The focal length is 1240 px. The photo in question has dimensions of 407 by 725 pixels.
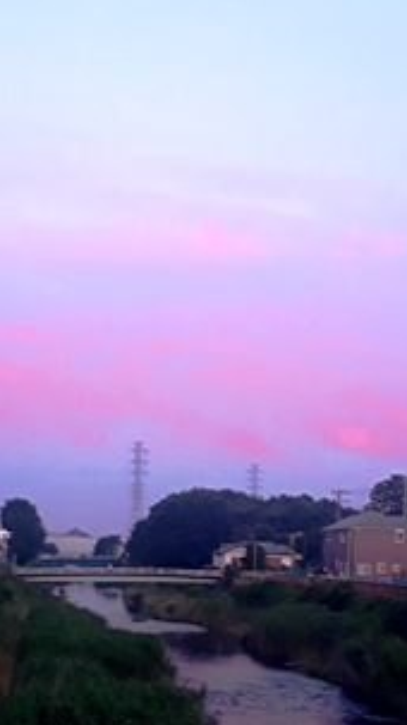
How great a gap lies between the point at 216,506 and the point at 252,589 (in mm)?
24682

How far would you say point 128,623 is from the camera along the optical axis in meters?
54.0

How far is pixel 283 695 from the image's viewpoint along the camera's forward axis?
28856 mm

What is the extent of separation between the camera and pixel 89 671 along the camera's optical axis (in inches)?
835

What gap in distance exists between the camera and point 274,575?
54.8 meters

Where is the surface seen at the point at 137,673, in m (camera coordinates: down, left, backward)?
(6.28, 1.34, -24.68)

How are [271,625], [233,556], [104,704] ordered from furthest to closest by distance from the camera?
[233,556]
[271,625]
[104,704]

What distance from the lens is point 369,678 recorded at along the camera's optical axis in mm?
28976

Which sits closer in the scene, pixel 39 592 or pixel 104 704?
pixel 104 704

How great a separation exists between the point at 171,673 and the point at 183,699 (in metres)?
7.20

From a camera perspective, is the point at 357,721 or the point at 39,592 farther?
the point at 39,592

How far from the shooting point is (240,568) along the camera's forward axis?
61461mm

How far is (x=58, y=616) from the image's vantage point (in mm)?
36024

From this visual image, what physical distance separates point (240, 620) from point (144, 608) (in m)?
16.3

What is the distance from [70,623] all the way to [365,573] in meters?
25.8

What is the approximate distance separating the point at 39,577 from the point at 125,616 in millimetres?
6320

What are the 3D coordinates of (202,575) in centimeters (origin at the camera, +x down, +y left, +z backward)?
(995, 8, -5730)

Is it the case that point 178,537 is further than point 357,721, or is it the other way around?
point 178,537

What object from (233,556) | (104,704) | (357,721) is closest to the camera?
(104,704)

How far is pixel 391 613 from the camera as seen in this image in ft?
111

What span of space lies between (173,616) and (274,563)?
389 inches

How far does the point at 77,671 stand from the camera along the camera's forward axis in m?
20.8

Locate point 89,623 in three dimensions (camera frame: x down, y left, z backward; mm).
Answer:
(7725, 3373, -36353)
